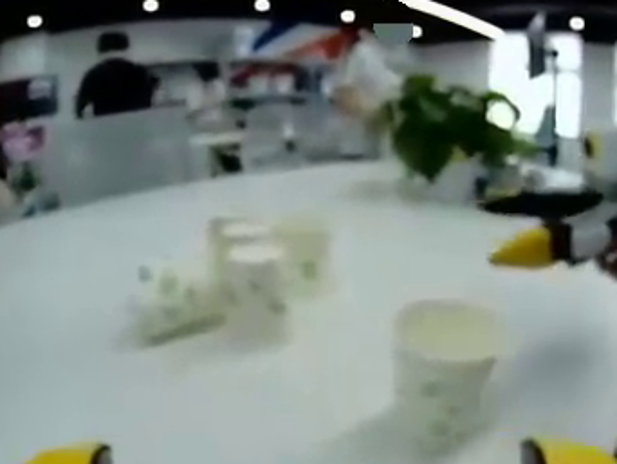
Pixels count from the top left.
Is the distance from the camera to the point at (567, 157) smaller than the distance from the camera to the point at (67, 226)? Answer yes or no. No.
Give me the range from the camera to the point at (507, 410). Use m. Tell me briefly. Looks like 0.243 metres.
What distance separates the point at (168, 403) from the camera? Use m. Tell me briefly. 0.262 metres from the camera.
